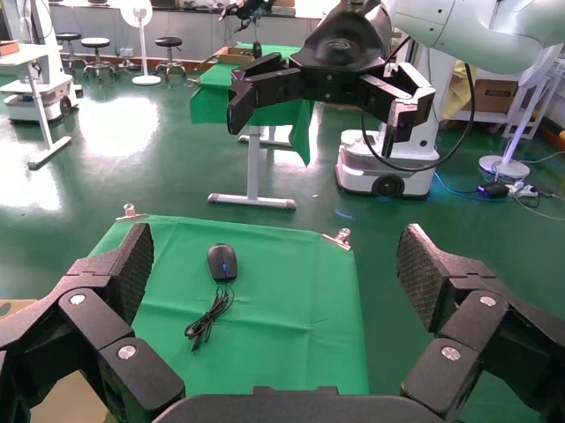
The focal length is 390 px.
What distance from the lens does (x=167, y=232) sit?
89.4 centimetres

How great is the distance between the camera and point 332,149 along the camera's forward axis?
311.1 centimetres

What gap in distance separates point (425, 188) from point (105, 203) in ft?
6.47

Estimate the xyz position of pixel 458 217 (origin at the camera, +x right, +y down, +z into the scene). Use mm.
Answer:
(1053, 36, 2394)

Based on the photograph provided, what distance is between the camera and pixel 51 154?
104.71 inches

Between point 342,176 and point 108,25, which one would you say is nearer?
point 342,176

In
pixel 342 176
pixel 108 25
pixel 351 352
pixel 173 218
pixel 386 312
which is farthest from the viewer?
pixel 108 25

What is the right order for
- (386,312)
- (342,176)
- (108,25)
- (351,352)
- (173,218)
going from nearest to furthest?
(351,352) < (173,218) < (386,312) < (342,176) < (108,25)

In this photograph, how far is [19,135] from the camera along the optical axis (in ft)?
9.54

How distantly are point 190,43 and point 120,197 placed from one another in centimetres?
306.0

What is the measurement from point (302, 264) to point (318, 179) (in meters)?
1.86

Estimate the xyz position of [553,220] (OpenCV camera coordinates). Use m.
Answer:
(1.633, 0.057, 2.439)

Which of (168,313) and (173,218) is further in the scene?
(173,218)

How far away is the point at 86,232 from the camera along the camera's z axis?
199.6 cm

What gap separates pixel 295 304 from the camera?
750mm

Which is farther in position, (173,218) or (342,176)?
(342,176)

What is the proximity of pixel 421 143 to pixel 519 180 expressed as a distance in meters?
0.93

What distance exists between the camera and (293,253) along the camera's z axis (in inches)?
34.66

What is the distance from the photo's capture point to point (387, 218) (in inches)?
91.07

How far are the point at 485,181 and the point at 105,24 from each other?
4.38m

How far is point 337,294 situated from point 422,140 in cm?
183.1

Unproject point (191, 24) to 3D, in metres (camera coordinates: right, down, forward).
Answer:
(-1.093, -2.232, 4.504)

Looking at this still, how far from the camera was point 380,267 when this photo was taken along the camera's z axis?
1.94 m
